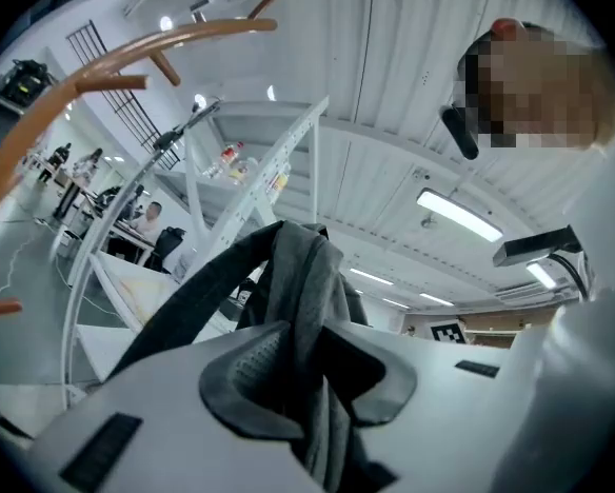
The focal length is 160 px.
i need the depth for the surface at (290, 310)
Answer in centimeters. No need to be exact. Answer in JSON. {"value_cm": 10}
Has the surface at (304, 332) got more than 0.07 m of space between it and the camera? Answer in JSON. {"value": true}
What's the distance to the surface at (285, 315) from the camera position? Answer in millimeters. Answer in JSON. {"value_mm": 104}
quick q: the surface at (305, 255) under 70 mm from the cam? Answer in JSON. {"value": false}
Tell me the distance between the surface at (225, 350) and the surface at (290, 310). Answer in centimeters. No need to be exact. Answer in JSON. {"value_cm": 5}
